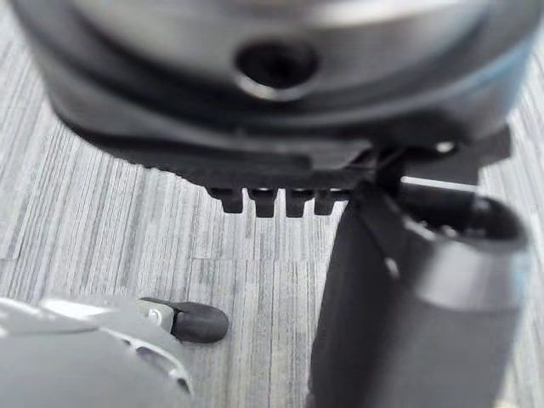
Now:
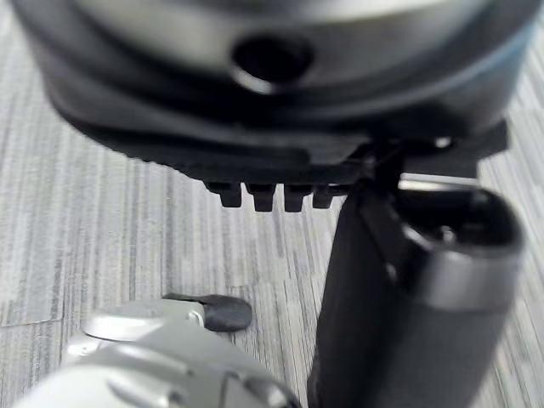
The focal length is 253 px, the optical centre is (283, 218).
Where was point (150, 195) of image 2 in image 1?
[116, 163]
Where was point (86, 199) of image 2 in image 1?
[50, 156]
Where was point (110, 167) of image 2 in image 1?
hidden
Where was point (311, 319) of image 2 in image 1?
[262, 309]
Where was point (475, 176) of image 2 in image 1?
on the gripper
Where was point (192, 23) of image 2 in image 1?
moved
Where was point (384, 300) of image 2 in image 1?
on the gripper
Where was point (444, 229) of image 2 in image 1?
on the gripper
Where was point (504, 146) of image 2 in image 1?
on the gripper
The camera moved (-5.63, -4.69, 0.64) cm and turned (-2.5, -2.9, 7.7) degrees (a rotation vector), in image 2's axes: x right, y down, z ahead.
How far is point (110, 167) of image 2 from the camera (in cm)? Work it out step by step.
Same point in image 1: hidden, so can't triangulate
Estimated depth: about 55.6 cm
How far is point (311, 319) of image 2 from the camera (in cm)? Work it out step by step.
Same point in image 1: (262, 309)
Lens distortion: small
With the camera's turn undone = (262, 309) rotated by (2.5, 2.9, -7.7) degrees = (286, 298)
Parallax in x = 286 - 311 = -25 px
Pixels from centre = 286 - 283 = 3 px
Depth = (focal length * move right - pixels from centre * move ahead) / parallax = (253 * (-5.63) - 3 * 0.64) / (-25) = (-1424.39 - 1.92) / (-25) = -1426.31 / (-25) = 57.1 cm
